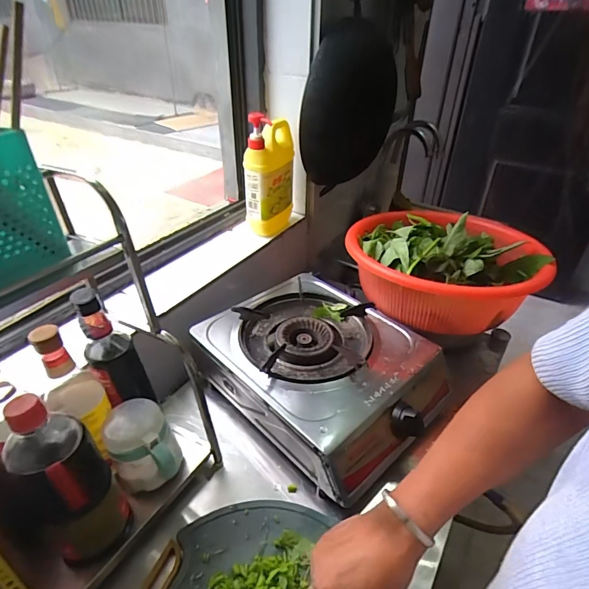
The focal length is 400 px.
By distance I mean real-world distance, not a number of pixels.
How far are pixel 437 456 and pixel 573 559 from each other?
145 mm

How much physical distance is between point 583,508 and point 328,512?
405 mm

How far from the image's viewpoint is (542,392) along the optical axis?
0.358m

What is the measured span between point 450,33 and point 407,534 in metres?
2.600

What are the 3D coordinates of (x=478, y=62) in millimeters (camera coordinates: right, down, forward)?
(1038, -1310, 2278)

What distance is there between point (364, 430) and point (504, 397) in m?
0.236

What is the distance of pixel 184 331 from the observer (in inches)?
28.23

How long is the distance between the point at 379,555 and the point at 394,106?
1395 millimetres

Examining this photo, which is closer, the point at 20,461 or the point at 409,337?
the point at 20,461

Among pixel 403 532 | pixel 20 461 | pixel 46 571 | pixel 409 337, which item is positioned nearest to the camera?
pixel 403 532

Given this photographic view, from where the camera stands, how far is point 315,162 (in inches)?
39.13

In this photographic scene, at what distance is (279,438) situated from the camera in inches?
23.82

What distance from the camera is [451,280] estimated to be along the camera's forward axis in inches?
29.64

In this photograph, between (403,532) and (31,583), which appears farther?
(31,583)

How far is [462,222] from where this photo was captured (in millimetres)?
745

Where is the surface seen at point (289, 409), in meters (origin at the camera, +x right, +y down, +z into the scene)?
(-0.007, 0.163, 0.572)

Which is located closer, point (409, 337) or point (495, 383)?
point (495, 383)

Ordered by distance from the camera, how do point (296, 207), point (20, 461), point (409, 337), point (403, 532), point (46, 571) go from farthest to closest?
1. point (296, 207)
2. point (409, 337)
3. point (46, 571)
4. point (20, 461)
5. point (403, 532)

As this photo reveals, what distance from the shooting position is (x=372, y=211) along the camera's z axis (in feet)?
4.180

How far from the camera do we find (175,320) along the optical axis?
0.703 metres

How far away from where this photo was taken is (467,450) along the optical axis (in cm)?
35.3

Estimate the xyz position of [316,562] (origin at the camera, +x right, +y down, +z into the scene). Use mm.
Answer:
(19, 233, 350)

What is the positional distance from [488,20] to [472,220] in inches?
76.11
